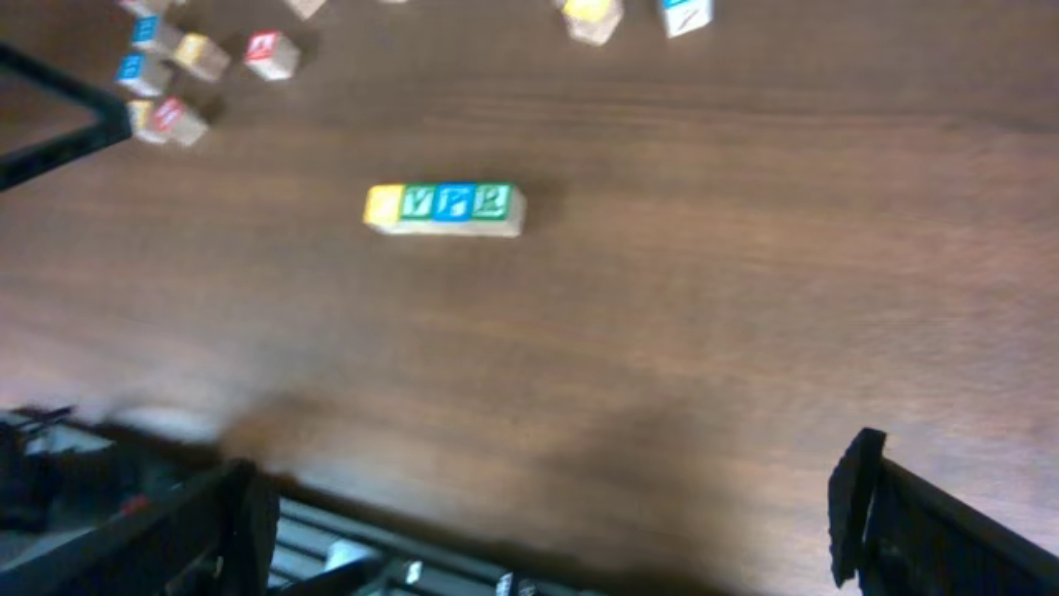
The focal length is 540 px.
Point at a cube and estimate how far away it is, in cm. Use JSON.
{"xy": [454, 207], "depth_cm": 40.2}
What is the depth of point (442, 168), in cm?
44.9
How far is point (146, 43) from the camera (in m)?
0.57
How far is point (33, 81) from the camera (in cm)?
20.2
